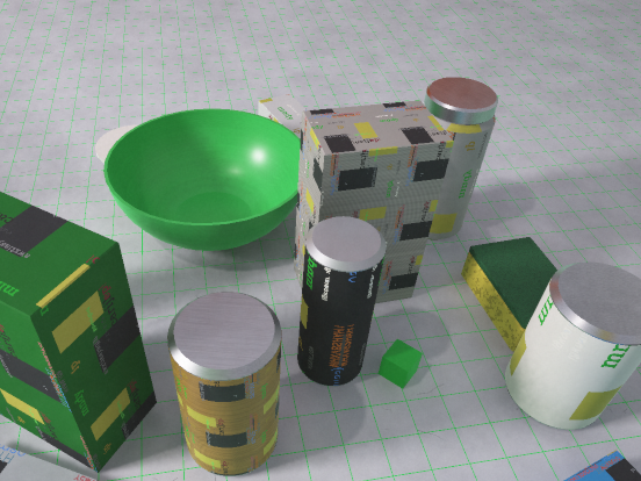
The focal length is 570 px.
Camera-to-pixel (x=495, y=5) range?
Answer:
1.099 metres.
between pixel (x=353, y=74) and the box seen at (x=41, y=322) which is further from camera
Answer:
Pixel (x=353, y=74).
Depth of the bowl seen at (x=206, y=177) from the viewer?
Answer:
0.623 metres.
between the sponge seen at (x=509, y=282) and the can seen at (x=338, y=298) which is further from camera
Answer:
The sponge.
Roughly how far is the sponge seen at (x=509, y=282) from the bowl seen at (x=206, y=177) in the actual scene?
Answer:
0.330 metres.
